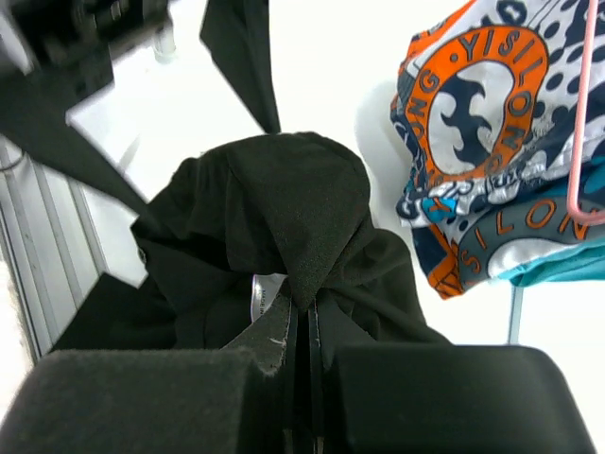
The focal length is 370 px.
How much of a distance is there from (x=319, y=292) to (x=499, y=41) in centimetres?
30.0

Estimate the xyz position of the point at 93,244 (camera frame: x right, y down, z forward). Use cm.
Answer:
(-23.2, 1.6, 39.9)

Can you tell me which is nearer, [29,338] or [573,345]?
[29,338]

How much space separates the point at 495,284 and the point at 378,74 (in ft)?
1.114

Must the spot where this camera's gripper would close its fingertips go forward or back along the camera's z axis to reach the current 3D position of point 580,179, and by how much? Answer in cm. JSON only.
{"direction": "forward", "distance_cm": 7.0}

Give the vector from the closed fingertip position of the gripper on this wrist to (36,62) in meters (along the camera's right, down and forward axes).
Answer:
(-0.108, -0.091, 0.001)

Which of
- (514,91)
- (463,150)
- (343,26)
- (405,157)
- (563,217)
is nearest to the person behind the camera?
(563,217)

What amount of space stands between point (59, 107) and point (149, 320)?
0.254 metres

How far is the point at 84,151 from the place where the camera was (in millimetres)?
156

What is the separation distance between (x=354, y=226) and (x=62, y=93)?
0.483 ft

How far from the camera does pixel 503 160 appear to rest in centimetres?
27.6

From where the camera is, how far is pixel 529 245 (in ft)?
0.777

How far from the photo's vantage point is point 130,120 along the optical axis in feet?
1.485

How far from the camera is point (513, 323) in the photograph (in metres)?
0.442

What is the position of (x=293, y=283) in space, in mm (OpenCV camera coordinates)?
(-4, 17, 121)

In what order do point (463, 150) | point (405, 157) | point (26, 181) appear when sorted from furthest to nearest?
point (405, 157) > point (26, 181) > point (463, 150)

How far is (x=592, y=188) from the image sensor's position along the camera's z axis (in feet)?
0.684

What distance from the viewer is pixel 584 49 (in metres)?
0.229

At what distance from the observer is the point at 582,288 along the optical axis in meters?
0.478

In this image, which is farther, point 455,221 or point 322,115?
point 322,115

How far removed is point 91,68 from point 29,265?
0.312 metres

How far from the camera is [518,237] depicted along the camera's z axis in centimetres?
24.3

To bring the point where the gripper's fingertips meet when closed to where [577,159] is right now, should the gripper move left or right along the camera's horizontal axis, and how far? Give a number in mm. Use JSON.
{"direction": "right", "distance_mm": 159}

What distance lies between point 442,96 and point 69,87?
0.311 meters

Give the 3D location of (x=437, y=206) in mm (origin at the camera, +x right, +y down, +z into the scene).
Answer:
(105, -19, 301)

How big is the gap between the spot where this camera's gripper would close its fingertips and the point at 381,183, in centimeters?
36.1

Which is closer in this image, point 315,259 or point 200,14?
point 315,259
